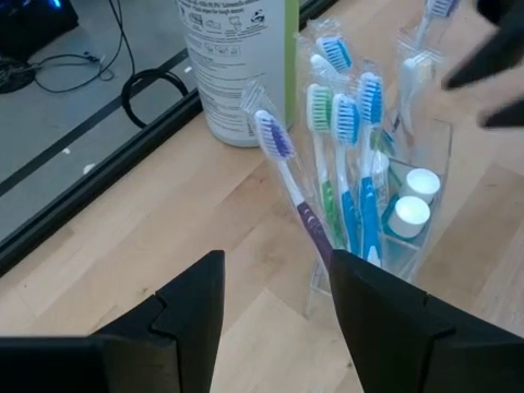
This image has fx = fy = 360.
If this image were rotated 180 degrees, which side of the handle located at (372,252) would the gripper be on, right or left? right
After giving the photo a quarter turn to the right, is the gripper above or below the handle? above
